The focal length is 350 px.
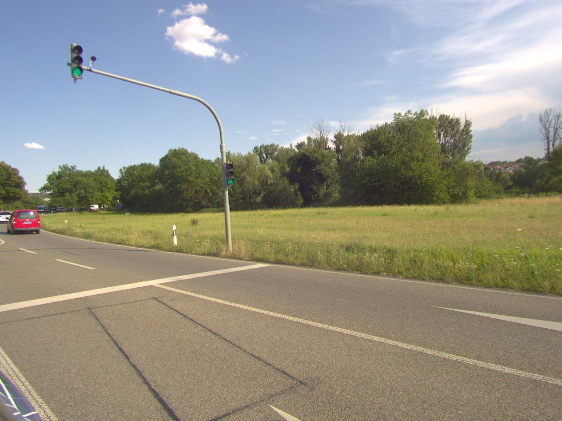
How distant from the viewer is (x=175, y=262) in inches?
424

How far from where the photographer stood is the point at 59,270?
943 cm

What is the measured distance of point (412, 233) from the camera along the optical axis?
40.6 ft

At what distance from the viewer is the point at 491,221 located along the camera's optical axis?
1418cm

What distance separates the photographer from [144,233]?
20094 mm

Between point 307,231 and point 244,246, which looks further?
point 307,231

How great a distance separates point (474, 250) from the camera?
28.1 feet

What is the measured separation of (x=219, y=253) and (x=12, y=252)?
9.26 meters

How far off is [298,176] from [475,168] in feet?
110

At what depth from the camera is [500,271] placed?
7.20m

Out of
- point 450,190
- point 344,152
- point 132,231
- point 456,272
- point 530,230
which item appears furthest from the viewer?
point 344,152

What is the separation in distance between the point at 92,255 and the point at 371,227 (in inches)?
437

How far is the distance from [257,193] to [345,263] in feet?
221

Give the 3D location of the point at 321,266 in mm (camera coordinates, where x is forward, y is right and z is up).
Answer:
(9510, 1115, -1467)

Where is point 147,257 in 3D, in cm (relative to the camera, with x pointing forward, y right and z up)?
(1231, -468, -162)

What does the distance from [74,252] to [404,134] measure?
44376mm

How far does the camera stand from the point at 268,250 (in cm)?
1167

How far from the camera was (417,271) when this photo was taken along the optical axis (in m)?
8.15

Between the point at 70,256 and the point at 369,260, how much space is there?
35.0 ft

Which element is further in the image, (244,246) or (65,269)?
(244,246)

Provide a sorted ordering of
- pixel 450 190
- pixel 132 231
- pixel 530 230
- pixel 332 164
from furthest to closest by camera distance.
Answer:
pixel 332 164 → pixel 450 190 → pixel 132 231 → pixel 530 230

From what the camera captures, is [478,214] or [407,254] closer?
[407,254]

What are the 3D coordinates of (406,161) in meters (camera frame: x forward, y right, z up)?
(45.74, 16.44, 6.20)
